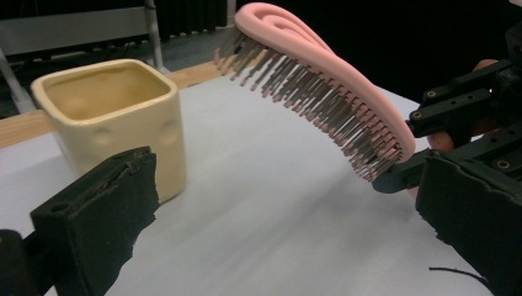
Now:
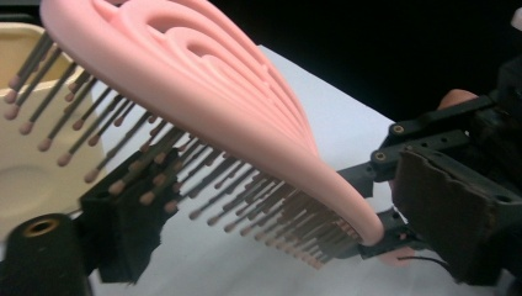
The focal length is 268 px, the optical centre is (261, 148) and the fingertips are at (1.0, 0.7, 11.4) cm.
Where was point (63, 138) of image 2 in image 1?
[164, 141]
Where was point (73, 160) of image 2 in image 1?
[170, 157]
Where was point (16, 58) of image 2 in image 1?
[121, 85]
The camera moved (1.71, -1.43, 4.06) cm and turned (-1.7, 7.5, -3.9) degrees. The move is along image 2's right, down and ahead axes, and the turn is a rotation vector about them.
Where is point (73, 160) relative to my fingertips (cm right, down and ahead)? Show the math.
Same point in image 1: (170, 157)
Lens distortion: small
With the camera's turn undone = (170, 157) rotated by (1.7, -7.5, 3.9) degrees = (129, 142)
Disparity in x = 129 − 73 = 56 px
Pixels from centre = 129 − 261 = -132 px
Depth = (focal length × move right − pixels from centre × move ahead) / disparity = (268 × 1.71 − (-132) × 4.06) / 56 = (458.28 − (-535.92)) / 56 = 994.2 / 56 = 17.8 cm
Right of the camera = (x − centre x) × depth / focal length = (73 − 261) × 17.8 / 268 = -12.5 cm
Down from the camera = (y − centre y) × depth / focal length = (160 − 148) × 17.8 / 268 = 0.8 cm
From the fingertips = (right, down, depth) − fingertips = (-12.5, 0.8, 17.8) − (1.0, 0.7, 11.4) = (-13.5, 0.1, 6.4) cm
Is that point where the fingertips would close? no
